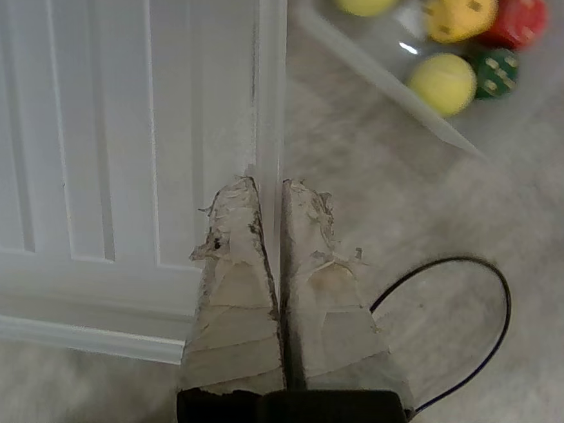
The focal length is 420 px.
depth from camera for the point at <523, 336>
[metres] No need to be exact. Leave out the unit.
0.65
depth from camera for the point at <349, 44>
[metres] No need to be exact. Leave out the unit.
0.44
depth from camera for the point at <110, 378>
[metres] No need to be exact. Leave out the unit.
0.49
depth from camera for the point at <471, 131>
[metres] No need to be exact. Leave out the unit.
0.50
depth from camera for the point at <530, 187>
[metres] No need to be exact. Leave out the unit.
0.58
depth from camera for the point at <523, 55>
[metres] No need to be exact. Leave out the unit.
0.48
